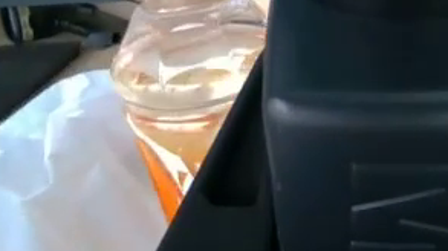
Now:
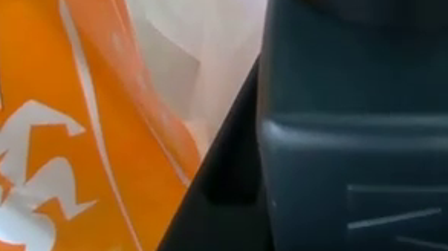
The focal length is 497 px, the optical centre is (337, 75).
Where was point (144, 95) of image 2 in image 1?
hidden
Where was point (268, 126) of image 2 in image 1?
on the gripper
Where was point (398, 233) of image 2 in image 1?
on the gripper
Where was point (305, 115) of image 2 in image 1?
on the gripper
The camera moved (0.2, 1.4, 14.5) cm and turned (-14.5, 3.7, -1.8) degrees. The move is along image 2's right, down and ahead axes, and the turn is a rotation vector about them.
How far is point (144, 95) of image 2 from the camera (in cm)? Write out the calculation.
Match in image 1: hidden, so can't triangulate
Depth ~ 11.8 cm
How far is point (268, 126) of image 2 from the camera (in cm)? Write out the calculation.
Match in image 1: it moves with the camera, so can't triangulate
Depth ~ 5.5 cm
